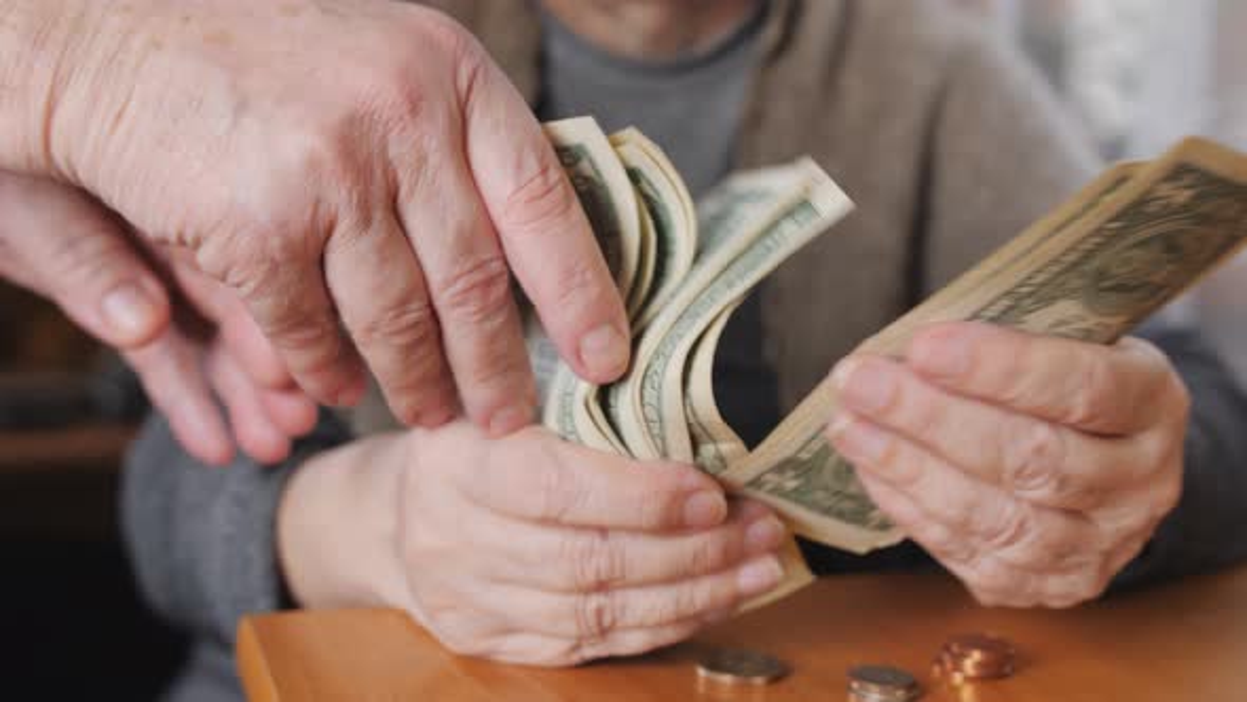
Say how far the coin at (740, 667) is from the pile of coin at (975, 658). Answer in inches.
2.5
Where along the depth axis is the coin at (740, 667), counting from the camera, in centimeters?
51.5
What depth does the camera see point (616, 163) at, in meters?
0.508
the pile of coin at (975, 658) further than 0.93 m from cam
No
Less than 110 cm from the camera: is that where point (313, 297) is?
Yes
